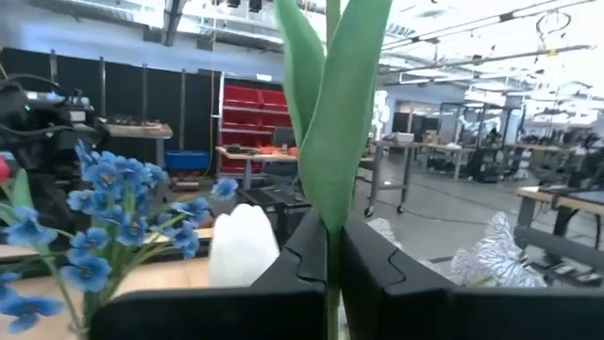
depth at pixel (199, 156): 4.36 meters.
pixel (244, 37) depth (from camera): 4.77 meters.
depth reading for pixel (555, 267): 2.15 meters.
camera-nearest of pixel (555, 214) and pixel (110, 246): Pixel (110, 246).
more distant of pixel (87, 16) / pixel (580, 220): Pixel (87, 16).
